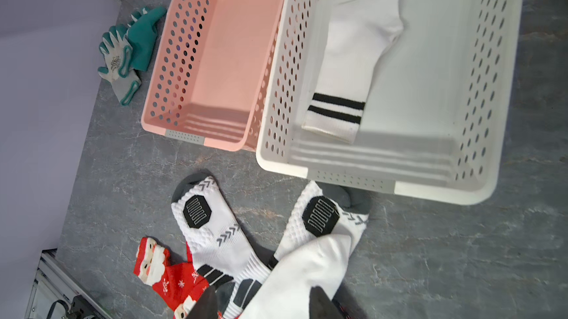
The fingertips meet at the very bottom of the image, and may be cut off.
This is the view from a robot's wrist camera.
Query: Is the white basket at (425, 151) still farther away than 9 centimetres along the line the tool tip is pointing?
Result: Yep
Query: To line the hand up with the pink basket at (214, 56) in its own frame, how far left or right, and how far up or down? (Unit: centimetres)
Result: 9.1 centimetres to the left, 8.8 centimetres up
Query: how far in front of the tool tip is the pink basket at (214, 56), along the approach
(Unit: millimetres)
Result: 399 millimetres
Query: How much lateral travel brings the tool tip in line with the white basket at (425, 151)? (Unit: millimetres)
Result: 187 millimetres to the right
